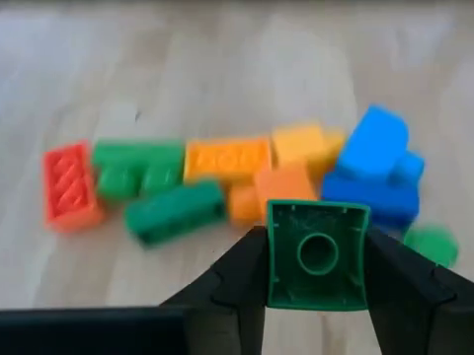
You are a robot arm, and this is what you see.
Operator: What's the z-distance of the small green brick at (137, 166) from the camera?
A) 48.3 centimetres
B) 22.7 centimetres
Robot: B
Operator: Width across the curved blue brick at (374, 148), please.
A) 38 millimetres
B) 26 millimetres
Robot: A
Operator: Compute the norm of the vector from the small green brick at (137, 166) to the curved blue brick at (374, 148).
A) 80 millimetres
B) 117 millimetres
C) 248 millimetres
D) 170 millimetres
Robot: D
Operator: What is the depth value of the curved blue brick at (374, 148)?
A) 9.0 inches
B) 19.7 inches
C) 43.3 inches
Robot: A
